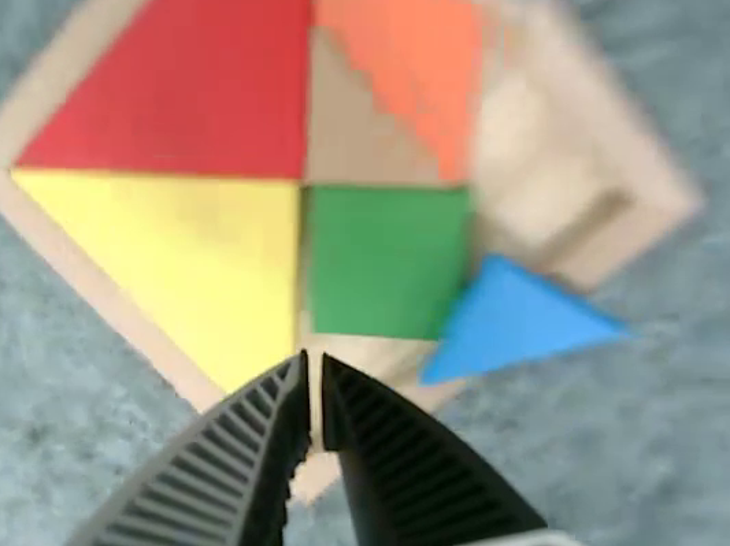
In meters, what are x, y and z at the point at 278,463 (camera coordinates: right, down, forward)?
(-0.014, 0.031, 0.101)

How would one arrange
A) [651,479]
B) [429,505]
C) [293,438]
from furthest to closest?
1. [651,479]
2. [293,438]
3. [429,505]

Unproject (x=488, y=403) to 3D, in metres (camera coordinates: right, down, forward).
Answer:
(0.033, 0.034, 0.162)

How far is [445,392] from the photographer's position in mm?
157

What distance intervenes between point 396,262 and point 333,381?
39 millimetres

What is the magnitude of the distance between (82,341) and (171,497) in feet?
0.318

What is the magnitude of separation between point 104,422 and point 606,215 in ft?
0.473

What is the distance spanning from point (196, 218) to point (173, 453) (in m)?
0.069

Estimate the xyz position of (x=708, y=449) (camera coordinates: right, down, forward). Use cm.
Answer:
(9.0, 4.6, 16.0)

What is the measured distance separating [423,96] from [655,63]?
5.2 centimetres

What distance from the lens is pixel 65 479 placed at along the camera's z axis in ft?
0.595

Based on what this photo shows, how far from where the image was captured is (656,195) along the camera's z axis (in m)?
0.139

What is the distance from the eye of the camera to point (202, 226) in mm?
150

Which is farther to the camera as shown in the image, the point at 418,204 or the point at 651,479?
the point at 651,479

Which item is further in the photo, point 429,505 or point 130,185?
point 130,185

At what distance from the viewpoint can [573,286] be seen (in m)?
0.148

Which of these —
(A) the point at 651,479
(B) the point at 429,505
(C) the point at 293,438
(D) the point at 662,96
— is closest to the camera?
(B) the point at 429,505

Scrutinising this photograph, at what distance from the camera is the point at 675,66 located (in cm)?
13.7

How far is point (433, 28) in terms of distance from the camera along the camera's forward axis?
13.2 cm

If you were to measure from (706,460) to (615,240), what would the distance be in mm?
67

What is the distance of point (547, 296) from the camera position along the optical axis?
0.140 m

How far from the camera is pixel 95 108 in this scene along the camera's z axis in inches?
5.67

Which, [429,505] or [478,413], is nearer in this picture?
[429,505]
